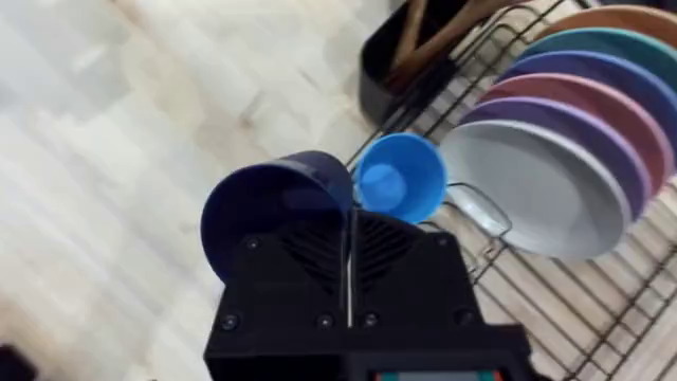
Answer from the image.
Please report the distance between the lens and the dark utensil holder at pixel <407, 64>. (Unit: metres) 0.348 m.
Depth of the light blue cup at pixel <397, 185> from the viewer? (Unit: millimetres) 413 mm.
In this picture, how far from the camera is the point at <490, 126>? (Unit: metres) 0.331 m.
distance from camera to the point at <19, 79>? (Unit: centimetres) 40.9 cm.
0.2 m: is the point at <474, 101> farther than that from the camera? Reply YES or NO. YES.
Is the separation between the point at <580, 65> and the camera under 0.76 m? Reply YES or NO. YES.
